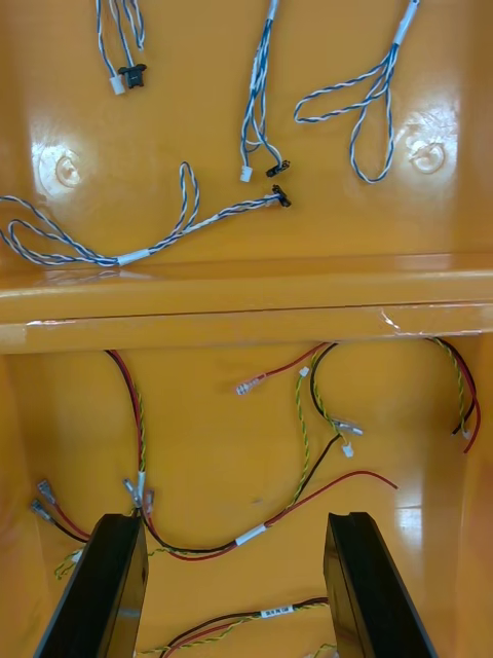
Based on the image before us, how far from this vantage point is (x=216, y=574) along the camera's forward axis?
29.1 cm

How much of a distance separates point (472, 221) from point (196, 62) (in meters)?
0.186

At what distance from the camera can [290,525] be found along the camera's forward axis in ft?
0.931

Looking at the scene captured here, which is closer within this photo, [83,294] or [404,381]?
[83,294]

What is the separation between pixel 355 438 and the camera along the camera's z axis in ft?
0.890

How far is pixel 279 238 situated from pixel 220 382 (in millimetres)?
98

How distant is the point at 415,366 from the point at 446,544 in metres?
0.140

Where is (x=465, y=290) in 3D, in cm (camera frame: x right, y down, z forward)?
(10.6, -1.8, 18.8)

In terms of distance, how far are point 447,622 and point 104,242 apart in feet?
1.212

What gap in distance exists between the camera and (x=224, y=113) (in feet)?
0.746

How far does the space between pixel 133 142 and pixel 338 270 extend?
0.138 m

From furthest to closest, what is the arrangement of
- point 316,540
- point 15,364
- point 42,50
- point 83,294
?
point 316,540, point 15,364, point 42,50, point 83,294

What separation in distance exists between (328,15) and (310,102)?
0.044 metres

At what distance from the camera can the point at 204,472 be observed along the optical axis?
274 millimetres

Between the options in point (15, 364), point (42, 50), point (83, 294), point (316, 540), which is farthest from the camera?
point (316, 540)

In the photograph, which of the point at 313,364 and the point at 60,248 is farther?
the point at 313,364

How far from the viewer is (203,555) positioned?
0.945 feet

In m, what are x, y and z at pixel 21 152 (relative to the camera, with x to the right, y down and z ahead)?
(-0.124, -0.101, 0.230)

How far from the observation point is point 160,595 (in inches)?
11.57

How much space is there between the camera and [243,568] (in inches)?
11.42

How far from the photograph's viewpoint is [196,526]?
283 mm

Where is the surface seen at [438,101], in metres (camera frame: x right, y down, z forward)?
(0.114, -0.129, 0.228)
